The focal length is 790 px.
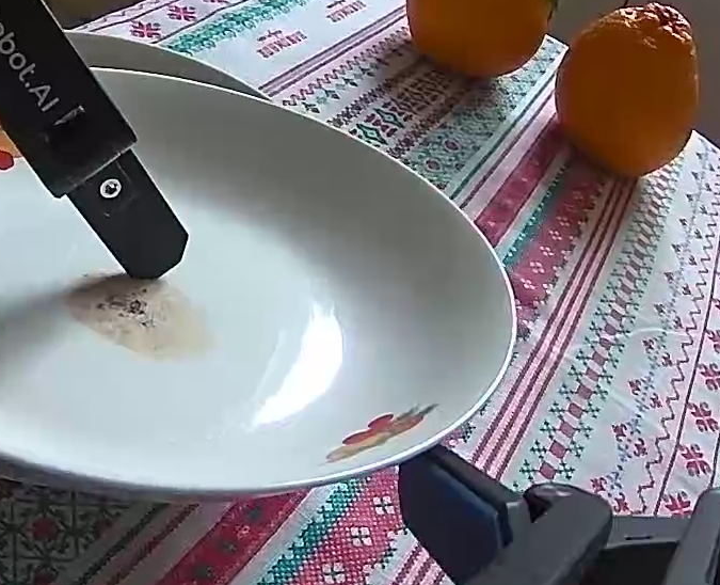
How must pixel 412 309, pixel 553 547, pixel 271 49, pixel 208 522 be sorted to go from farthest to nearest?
pixel 271 49, pixel 208 522, pixel 412 309, pixel 553 547

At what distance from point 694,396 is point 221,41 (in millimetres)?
273

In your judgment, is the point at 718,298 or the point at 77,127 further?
the point at 718,298

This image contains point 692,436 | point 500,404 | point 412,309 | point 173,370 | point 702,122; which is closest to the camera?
point 173,370

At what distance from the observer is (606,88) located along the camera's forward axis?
389mm

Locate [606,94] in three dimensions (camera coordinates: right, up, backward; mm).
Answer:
(131, 99, -390)

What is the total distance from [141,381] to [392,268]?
68mm

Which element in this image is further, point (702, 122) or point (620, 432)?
point (702, 122)

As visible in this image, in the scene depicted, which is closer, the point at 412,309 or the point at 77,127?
the point at 77,127

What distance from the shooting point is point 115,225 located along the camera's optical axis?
15.6 centimetres

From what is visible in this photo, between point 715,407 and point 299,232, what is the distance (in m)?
0.228

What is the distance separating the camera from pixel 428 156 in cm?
36.6

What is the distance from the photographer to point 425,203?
0.653 ft

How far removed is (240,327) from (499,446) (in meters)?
0.127

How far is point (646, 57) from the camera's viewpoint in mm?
373

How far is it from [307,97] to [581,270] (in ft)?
0.491

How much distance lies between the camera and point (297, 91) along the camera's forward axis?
36.4 centimetres

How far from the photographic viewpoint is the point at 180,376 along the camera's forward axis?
156 millimetres

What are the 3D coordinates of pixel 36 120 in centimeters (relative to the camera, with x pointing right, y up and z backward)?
(-5.7, 3.1, -13.2)

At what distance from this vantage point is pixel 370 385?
0.533 ft

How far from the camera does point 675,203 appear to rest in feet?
1.421

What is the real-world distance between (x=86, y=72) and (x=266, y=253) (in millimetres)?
70

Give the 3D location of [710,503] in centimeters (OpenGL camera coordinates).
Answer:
(4.5, -2.6, -9.1)
